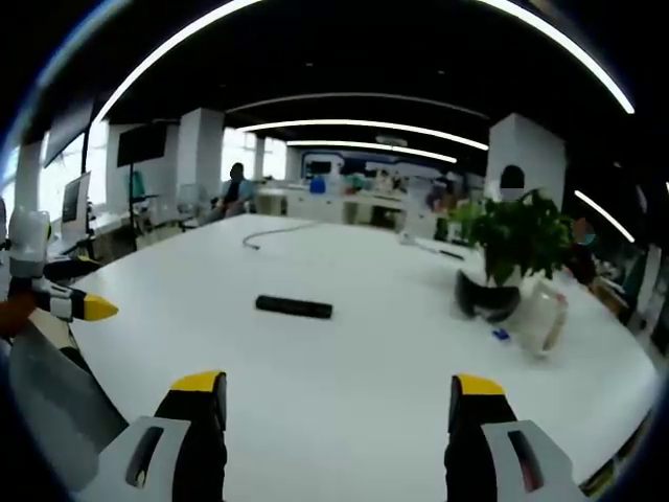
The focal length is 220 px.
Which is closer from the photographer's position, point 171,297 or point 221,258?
point 171,297

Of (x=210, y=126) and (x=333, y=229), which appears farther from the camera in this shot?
(x=210, y=126)

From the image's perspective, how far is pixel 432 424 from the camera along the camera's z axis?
0.20 meters

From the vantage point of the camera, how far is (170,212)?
209.7cm

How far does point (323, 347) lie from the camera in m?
0.33

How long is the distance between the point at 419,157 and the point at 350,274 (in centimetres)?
504.2

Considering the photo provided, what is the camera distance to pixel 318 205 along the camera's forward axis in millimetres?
2629

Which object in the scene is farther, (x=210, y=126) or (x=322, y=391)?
(x=210, y=126)

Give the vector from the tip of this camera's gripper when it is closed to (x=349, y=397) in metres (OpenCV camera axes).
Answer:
(0.006, 0.106, 0.117)

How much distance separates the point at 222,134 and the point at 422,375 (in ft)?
14.03

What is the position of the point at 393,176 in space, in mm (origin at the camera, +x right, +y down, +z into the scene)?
(1227, -1994, 4321)

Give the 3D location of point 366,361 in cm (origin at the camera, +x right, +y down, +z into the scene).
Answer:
(4.5, 13.7, 30.8)

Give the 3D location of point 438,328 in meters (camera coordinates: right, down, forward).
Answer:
(0.199, 0.116, 0.388)

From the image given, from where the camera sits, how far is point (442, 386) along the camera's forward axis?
0.26m

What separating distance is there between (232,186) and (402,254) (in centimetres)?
246.3

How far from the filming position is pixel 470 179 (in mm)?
3868

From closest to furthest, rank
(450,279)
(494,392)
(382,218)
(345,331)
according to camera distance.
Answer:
(494,392), (345,331), (450,279), (382,218)

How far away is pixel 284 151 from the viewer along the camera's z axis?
4804 mm

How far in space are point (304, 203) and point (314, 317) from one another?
2.46 meters

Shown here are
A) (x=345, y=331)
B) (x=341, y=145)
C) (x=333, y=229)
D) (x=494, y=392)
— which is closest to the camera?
(x=494, y=392)

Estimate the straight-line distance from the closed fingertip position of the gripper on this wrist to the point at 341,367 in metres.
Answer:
0.19

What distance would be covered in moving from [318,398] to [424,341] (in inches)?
8.44

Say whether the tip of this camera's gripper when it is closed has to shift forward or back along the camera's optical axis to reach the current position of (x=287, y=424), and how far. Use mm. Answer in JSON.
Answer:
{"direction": "forward", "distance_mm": 74}

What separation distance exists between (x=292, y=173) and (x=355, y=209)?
2.54 metres

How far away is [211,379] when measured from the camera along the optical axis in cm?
8.7

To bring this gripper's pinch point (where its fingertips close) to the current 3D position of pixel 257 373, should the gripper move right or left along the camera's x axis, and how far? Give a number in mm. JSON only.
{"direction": "left", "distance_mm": 118}

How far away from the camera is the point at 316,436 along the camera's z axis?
19.0 centimetres
